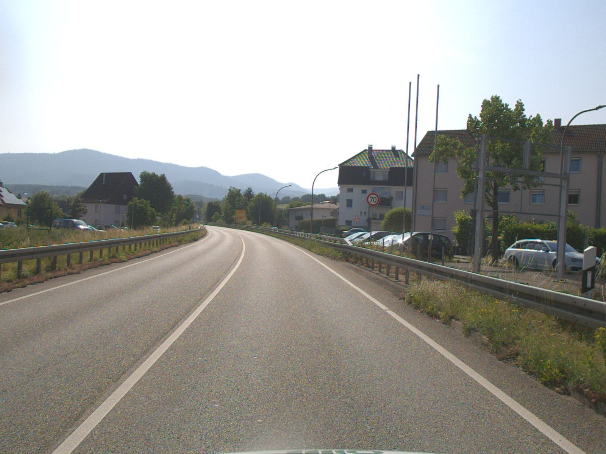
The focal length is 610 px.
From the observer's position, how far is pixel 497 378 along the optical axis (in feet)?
20.5

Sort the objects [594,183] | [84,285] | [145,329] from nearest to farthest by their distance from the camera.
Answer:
[145,329] → [84,285] → [594,183]

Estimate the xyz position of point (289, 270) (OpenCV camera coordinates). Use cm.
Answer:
(-48, 141, 2098)

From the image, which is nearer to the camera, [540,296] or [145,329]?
[540,296]

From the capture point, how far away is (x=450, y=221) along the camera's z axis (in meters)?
57.3

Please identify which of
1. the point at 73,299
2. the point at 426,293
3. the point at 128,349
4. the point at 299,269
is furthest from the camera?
the point at 299,269

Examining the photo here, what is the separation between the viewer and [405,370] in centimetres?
654

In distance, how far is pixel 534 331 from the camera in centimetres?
712

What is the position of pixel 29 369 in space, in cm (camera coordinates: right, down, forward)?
(-289, 144, 646)

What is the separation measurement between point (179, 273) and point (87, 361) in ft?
39.7

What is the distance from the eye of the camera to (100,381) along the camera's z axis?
19.5ft

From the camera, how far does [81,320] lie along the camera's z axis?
9.81m

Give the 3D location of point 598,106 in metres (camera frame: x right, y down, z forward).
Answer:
(12.30, -4.80, 25.46)

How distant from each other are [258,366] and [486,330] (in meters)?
3.24

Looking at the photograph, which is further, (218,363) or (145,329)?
(145,329)

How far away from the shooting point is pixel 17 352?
7308 millimetres

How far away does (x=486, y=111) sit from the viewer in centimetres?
2907

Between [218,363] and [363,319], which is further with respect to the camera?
[363,319]

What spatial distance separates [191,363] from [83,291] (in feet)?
25.7

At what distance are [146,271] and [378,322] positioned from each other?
11.9 meters

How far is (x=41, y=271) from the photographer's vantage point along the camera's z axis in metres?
17.3

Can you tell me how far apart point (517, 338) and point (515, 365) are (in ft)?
2.16

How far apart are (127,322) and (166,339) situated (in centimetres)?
171
